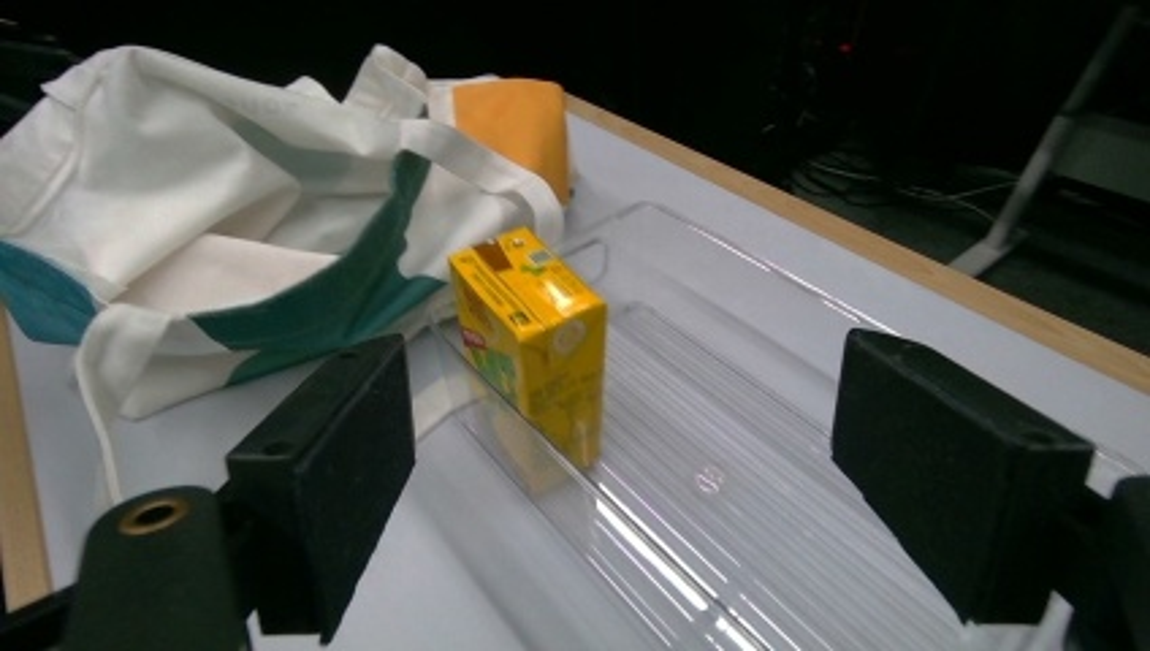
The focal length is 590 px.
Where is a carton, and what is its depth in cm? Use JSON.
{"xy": [532, 340], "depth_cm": 22.4}
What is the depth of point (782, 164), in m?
1.888
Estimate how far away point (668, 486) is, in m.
0.301
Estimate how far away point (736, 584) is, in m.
0.264
